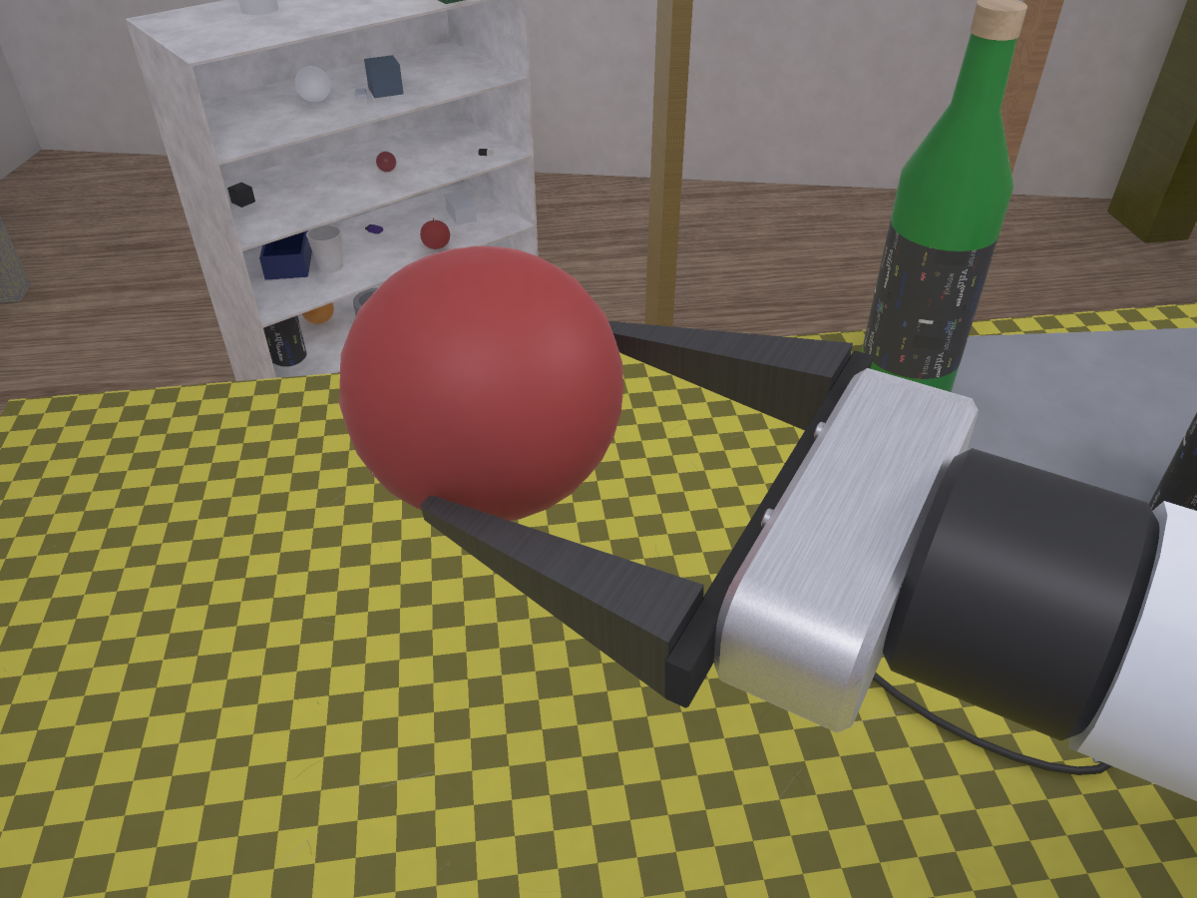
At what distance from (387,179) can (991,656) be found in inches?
78.12

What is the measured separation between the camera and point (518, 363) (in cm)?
23.9

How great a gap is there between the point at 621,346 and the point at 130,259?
2.886m

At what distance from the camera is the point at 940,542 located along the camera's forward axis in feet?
0.664

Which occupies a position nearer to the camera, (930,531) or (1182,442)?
(930,531)

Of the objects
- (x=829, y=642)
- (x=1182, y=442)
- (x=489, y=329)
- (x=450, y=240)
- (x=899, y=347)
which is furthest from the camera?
(x=450, y=240)

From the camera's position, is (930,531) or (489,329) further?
(489,329)

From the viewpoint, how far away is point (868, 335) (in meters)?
0.750

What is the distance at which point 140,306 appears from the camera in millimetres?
2586

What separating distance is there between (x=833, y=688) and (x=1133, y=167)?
10.618 feet

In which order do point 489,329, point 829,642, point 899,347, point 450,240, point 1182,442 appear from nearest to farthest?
point 829,642 < point 489,329 < point 1182,442 < point 899,347 < point 450,240

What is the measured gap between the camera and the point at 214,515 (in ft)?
2.221

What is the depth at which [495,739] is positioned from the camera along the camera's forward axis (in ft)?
1.772

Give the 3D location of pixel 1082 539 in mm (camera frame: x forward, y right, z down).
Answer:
(196, 100, 19)

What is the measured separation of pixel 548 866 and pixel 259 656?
22.5 centimetres

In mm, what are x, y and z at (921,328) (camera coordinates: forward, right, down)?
(705, 239, -89)

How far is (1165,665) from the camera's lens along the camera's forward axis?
0.184 meters

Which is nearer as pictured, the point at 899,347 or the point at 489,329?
the point at 489,329

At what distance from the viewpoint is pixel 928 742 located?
53.9 cm

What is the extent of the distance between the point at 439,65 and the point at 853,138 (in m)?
1.543

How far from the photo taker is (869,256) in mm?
2800

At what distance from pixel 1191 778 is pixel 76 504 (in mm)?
701

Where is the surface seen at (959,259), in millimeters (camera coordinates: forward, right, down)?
(666, 252, -132)
